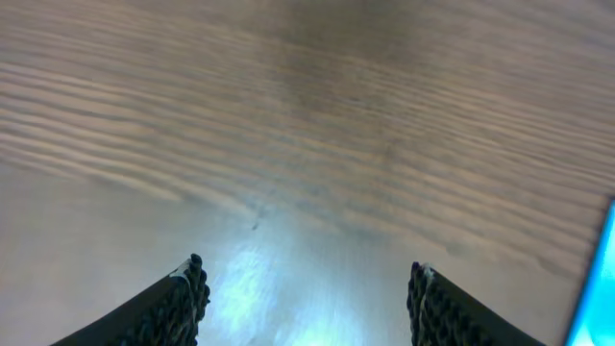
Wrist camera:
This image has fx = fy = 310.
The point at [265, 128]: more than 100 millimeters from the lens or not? Yes.
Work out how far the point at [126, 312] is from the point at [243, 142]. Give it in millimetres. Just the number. 194
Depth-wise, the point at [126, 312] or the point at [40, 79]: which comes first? point at [126, 312]
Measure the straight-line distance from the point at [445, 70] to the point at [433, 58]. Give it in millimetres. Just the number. 14
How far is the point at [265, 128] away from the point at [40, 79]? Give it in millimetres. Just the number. 182
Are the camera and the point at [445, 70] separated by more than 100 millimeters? Yes.
